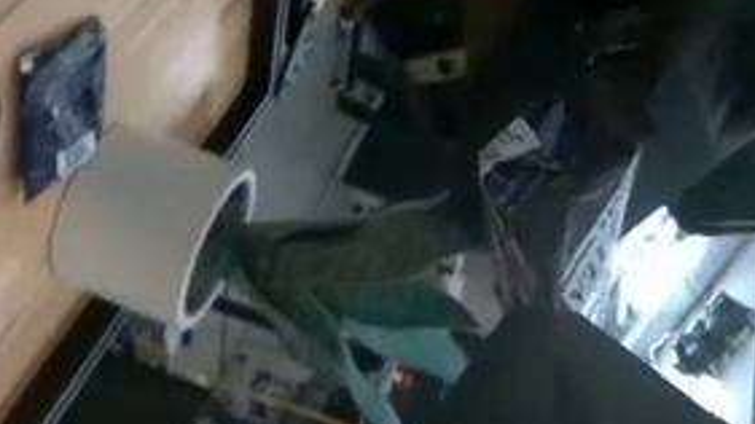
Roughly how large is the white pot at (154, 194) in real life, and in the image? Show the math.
Real size ≈ 9.1 cm
Opposite edges: (119, 304), (179, 143)
Size in the image = √((179 - 119)² + (304 - 143)²) = 172 px
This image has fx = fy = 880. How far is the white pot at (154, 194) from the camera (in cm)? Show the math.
Distance from the camera = focal length · real size / size in the image = 880 · 9.1 / 172 = 46.6 cm
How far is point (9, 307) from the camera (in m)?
0.43
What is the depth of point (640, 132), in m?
0.17
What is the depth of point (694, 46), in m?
0.17
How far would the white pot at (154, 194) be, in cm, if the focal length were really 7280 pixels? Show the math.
Distance from the camera = focal length · real size / size in the image = 7280 · 9.1 / 172 = 385.2 cm
